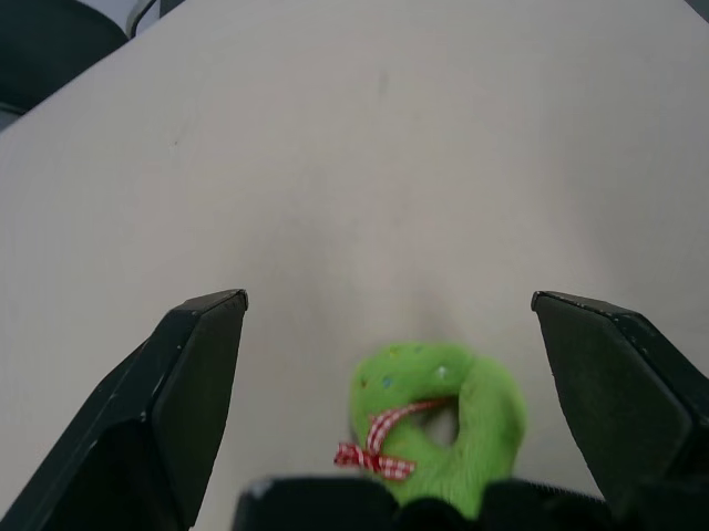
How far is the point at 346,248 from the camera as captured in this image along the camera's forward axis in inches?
8.31

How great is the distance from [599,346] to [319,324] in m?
0.138

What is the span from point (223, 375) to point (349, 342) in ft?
0.357

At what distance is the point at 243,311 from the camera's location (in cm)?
10.3

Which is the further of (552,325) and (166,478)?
(552,325)

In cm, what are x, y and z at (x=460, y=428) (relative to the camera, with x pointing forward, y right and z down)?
(14.4, 3.6, 5.2)

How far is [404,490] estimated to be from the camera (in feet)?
0.454

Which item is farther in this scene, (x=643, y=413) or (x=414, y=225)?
(x=414, y=225)

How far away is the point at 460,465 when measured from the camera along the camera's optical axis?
13.3cm

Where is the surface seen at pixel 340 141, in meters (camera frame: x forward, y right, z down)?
(0.236, -0.006, -0.070)

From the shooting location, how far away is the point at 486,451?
0.433 feet

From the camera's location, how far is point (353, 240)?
21.0 centimetres

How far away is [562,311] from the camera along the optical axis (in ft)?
0.304

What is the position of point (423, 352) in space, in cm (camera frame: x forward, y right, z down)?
(16.3, 2.7, 3.1)

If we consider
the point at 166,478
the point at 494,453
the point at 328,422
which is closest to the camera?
the point at 166,478

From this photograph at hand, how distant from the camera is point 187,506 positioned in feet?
0.221

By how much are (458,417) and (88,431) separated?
0.411 ft

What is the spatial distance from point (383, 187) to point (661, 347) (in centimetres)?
15.7

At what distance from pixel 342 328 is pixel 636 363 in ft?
0.448

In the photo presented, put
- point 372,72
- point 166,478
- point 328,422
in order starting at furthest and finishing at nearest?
point 372,72 → point 328,422 → point 166,478

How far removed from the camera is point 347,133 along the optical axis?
0.774ft

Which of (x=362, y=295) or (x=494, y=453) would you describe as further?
(x=362, y=295)

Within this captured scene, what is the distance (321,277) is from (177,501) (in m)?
0.151
